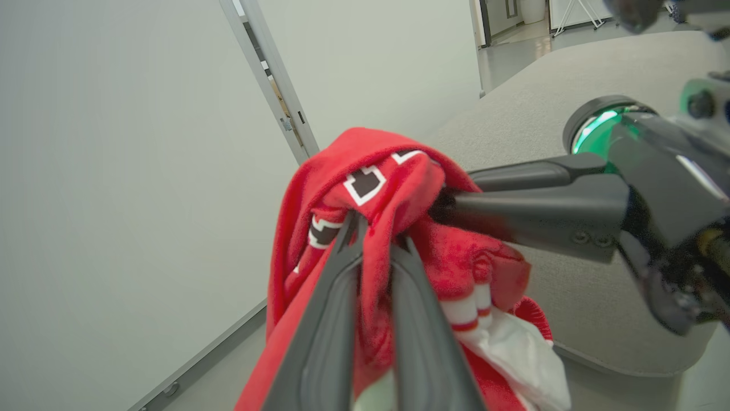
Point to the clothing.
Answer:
[376, 188]

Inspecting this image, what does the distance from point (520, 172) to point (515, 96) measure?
2.497 feet

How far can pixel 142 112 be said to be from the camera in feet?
1.949

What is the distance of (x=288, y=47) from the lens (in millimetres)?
755

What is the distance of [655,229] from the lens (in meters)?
0.087

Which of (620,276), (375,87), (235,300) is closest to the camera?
(620,276)

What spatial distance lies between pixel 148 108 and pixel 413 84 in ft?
2.749

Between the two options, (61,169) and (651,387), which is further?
(61,169)

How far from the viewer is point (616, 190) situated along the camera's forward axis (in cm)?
9.5

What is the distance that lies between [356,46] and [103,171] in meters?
0.761

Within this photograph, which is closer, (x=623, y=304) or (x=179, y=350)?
(x=623, y=304)

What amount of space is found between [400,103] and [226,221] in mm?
726

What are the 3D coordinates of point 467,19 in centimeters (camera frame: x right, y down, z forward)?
(40.5, -79.4, 108.9)

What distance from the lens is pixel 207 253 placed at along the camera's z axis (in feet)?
2.447

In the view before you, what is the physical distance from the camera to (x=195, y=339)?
772mm

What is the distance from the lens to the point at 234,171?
0.744 metres

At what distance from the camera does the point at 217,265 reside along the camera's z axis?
76.7 cm

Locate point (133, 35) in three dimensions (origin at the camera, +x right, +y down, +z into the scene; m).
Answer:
(-0.494, -0.386, 0.552)
